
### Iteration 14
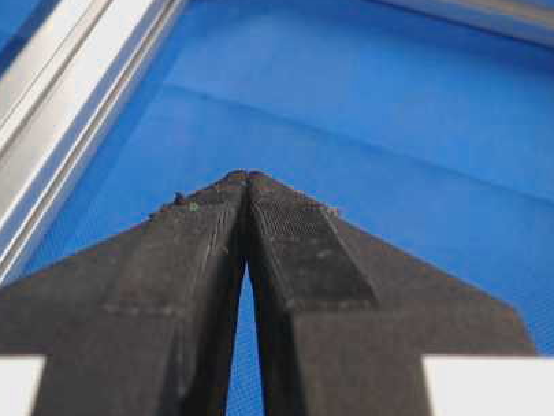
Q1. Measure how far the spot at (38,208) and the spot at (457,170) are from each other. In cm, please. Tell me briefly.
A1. Looks like 14.0 centimetres.


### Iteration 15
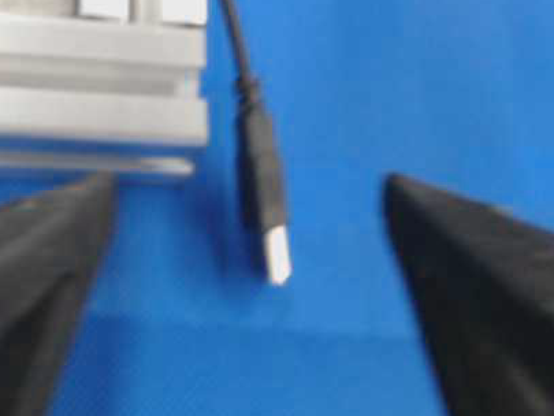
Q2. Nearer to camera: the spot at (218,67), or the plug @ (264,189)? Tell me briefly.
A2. The plug @ (264,189).

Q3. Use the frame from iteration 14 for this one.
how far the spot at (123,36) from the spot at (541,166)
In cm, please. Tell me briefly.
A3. Best guess: 15.0 centimetres.

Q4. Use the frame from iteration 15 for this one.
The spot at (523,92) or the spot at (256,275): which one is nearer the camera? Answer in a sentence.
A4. I'd say the spot at (256,275).

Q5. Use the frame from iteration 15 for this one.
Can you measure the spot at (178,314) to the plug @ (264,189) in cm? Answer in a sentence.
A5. My estimate is 3.6 centimetres.

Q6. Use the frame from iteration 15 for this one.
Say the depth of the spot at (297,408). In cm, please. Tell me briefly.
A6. Roughly 20.4 centimetres from the viewpoint.

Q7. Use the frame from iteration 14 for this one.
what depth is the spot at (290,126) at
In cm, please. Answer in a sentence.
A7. It's roughly 30.4 centimetres from the lens.

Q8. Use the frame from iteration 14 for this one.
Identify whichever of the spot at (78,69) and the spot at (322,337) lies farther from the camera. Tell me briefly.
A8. Looks like the spot at (78,69).

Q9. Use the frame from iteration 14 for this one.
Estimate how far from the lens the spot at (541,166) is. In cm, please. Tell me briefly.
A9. 30.4 centimetres, roughly.

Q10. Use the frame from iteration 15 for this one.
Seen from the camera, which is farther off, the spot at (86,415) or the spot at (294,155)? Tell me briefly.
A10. The spot at (294,155), I'd say.

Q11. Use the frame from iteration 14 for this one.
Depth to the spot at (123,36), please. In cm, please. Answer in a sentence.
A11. It's about 29.1 centimetres away.

